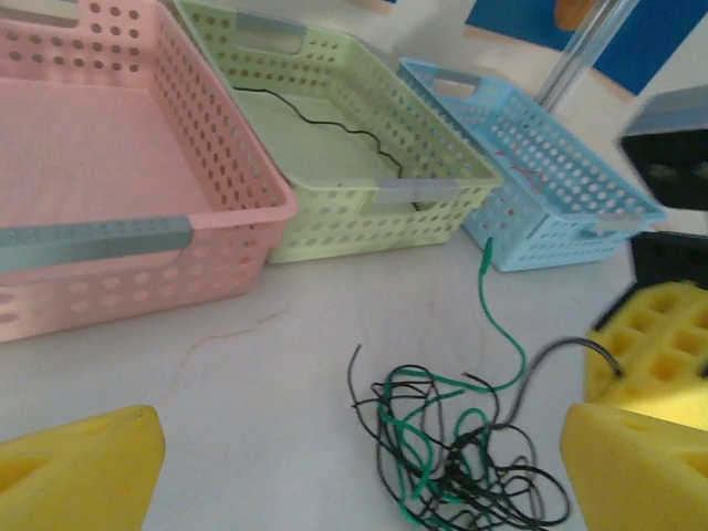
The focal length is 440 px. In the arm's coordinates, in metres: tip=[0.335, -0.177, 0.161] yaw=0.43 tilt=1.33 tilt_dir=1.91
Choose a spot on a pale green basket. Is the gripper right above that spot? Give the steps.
Pale green basket: at (357, 209)
Going straight down, the gripper lands: below the picture
Error right in the picture: about 0.027 m
Error up in the picture: about 0.208 m
Picture right, in the arm's axes = (cos(yaw), sin(yaw)) = (cos(0.43), sin(0.43)) = (0.909, 0.417)
Picture up, in the arm's axes = (-sin(yaw), cos(yaw)) = (-0.417, 0.909)
Move = error right * picture right + error up * picture up = 0.027 * (0.909, 0.417) + 0.208 * (-0.417, 0.909) = (-0.062, 0.200) m
Target = tip + move = (0.335, -0.177) + (-0.062, 0.200) = (0.273, 0.023) m
Length of the move = sqrt((-0.062)^2 + 0.200^2) = 0.209 m
Lined up (within 0.02 m)? 0.209 >= 0.02, so no
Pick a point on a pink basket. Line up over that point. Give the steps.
Pink basket: at (146, 204)
Going straight down, the gripper lands: below the picture
Error right in the picture: about -0.116 m
Error up in the picture: about 0.219 m
Picture right, in the arm's axes = (cos(yaw), sin(yaw)) = (cos(0.43), sin(0.43)) = (0.909, 0.417)
Picture up, in the arm's axes = (-sin(yaw), cos(yaw)) = (-0.417, 0.909)
Move = error right * picture right + error up * picture up = -0.116 * (0.909, 0.417) + 0.219 * (-0.417, 0.909) = (-0.197, 0.151) m
Target = tip + move = (0.335, -0.177) + (-0.197, 0.151) = (0.138, -0.026) m
Length of the move = sqrt((-0.197)^2 + 0.151^2) = 0.248 m
Already lined up (within 0.02 m)? 0.248 >= 0.02, so no
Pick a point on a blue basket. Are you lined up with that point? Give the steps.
Blue basket: at (579, 216)
Going straight down, the gripper lands: below the picture
Error right in the picture: about 0.225 m
Error up in the picture: about 0.268 m
Picture right, in the arm's axes = (cos(yaw), sin(yaw)) = (cos(0.43), sin(0.43)) = (0.909, 0.417)
Picture up, in the arm's axes = (-sin(yaw), cos(yaw)) = (-0.417, 0.909)
Move = error right * picture right + error up * picture up = 0.225 * (0.909, 0.417) + 0.268 * (-0.417, 0.909) = (0.093, 0.337) m
Target = tip + move = (0.335, -0.177) + (0.093, 0.337) = (0.428, 0.160) m
Length of the move = sqrt(0.093^2 + 0.337^2) = 0.350 m
Lined up (within 0.02 m)? 0.350 >= 0.02, so no
